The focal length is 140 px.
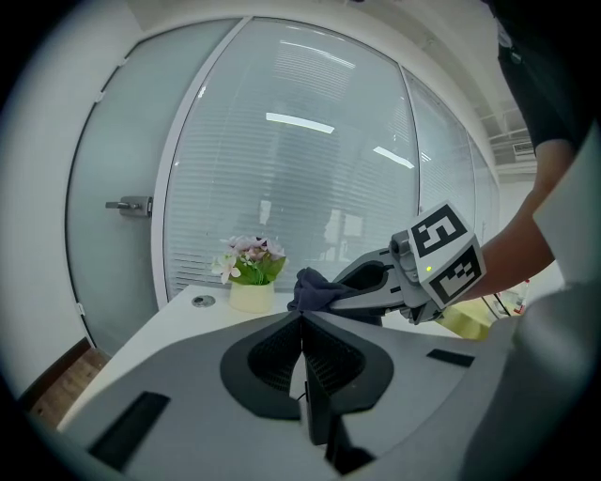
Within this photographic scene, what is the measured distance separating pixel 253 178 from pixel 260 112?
0.269 m

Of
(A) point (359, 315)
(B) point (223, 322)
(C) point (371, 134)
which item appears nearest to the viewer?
(A) point (359, 315)

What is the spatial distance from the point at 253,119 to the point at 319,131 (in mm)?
250

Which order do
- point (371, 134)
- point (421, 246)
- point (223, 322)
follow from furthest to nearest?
point (371, 134)
point (223, 322)
point (421, 246)

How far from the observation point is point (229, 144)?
40.0cm

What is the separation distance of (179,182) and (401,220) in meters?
0.914

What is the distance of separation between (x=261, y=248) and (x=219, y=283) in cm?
23.5

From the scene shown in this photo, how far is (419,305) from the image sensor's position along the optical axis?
0.119 metres

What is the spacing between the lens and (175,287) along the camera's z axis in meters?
0.409

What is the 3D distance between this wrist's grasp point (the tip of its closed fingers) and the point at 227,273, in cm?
25.3

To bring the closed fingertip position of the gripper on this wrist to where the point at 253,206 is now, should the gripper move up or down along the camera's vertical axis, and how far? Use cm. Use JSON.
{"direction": "up", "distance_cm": 17.1}

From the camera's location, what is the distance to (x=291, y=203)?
47.5 cm

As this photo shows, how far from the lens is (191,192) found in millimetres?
392

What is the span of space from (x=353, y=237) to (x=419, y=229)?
1.340 feet

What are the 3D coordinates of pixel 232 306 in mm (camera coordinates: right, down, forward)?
(-188, 179, 347)

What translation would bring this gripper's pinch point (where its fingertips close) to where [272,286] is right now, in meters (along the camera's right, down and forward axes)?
(-0.088, 0.074, 0.279)

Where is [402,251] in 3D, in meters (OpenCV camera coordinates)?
(0.125, 0.012, 0.154)

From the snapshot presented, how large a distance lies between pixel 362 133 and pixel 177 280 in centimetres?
93.9

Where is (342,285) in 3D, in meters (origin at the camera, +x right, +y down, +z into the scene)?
(0.060, 0.064, 0.198)

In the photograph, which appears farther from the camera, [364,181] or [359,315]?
[364,181]

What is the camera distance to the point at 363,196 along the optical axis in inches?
20.83

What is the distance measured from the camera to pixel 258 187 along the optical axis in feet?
1.460

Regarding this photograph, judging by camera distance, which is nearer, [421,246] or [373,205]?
[421,246]

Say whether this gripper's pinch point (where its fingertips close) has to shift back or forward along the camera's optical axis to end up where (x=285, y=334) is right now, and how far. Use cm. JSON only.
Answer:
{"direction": "back", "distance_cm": 2.9}

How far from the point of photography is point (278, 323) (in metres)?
0.084

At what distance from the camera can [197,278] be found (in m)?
0.430

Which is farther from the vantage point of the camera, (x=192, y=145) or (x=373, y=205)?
(x=373, y=205)
